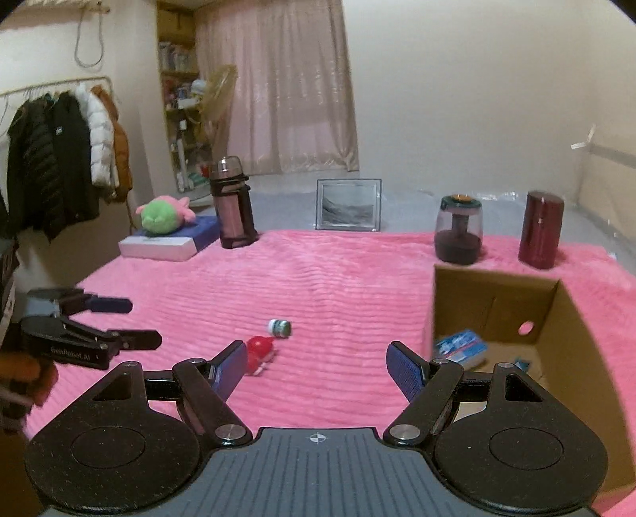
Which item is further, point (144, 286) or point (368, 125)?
point (368, 125)

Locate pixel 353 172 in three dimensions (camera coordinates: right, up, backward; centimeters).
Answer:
(24.9, 71.7, -200.6)

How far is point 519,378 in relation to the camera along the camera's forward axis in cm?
7.3

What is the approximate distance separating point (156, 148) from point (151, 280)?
152.5cm

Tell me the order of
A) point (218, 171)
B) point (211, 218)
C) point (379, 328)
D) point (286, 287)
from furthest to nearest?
point (211, 218) → point (218, 171) → point (286, 287) → point (379, 328)

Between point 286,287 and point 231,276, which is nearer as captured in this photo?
point 286,287

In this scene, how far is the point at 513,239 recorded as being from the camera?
0.746 m

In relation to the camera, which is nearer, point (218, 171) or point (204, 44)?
point (218, 171)

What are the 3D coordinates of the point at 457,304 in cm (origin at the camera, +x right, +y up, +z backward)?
(21.0, -4.5, -41.2)

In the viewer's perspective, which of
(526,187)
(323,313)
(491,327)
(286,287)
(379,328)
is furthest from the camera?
(526,187)

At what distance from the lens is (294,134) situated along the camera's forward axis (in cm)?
209.5

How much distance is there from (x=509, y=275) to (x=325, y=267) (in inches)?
16.52

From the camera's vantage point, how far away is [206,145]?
227.2cm

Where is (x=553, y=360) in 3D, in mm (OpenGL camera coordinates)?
(339, -124, -314)

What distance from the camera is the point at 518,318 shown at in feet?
1.263

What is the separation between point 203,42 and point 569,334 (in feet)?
9.574

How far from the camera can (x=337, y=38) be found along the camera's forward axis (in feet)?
5.365

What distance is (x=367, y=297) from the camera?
0.581 metres

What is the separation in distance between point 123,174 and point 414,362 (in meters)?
1.694

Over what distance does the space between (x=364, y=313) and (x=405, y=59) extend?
124.4 cm

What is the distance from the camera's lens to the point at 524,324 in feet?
1.286

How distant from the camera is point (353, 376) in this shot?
0.411 m

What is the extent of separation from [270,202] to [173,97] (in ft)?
4.945
